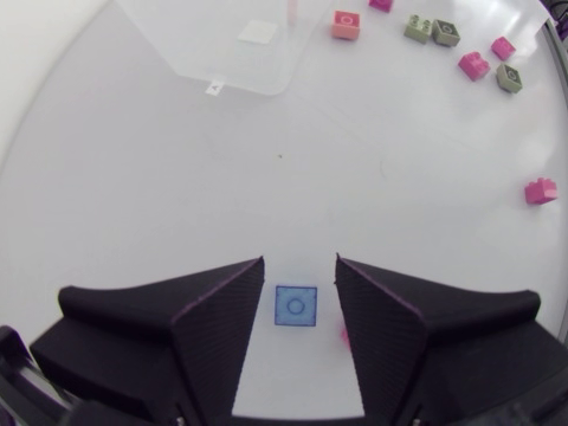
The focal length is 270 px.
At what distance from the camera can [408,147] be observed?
0.231 m

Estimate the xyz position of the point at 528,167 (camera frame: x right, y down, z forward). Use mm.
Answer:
(291, -48, 218)

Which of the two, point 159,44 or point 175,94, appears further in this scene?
point 175,94

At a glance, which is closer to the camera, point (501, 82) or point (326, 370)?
point (326, 370)

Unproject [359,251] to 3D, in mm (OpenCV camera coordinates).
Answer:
(62, 33, 217)

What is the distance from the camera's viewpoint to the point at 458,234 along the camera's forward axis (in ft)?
0.696

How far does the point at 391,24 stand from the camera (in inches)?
10.43

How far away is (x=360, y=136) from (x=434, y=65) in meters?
0.151

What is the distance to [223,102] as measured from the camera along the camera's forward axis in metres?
0.252

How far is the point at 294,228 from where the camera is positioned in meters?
0.223

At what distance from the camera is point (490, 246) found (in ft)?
0.680

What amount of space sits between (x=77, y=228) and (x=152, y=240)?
11.0 centimetres

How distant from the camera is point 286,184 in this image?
23.1cm

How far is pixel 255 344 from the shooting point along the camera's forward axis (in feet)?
0.679

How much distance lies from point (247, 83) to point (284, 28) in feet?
0.301

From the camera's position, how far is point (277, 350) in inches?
8.06

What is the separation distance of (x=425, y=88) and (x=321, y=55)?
0.123 m

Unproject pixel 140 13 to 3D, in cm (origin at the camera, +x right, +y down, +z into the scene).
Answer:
(-12.9, -16.8, 16.0)

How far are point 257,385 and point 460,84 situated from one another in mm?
385

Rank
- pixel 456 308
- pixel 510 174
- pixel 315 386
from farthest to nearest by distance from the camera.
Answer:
pixel 510 174, pixel 315 386, pixel 456 308

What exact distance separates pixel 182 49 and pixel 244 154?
12.2cm

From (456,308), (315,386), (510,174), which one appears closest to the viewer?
(456,308)

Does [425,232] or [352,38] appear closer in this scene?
[425,232]
